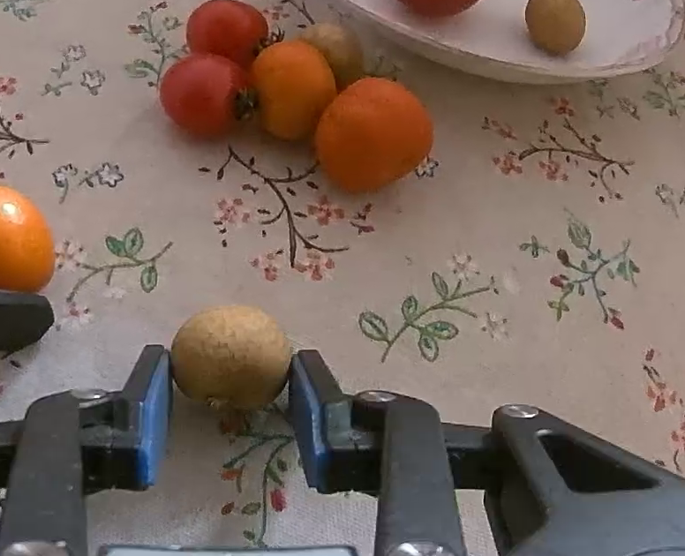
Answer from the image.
Looking at this photo, what's the depth of the tan fruit at (229,356)? 13.6 centimeters
Give me the depth of the surface at (274,482). 16.2 centimeters
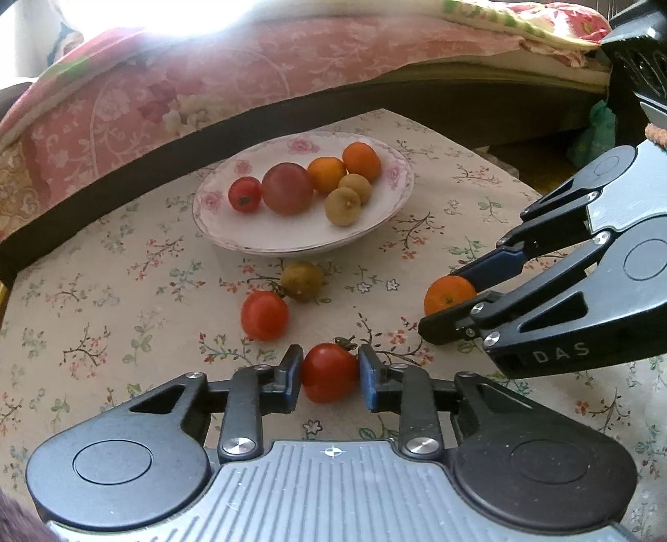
Looking at this photo, what's the depth of the small tomato at (244,193)? 24.2 centimeters
Give me the depth of the brownish-green round fruit at (302,280). 18.8 centimeters
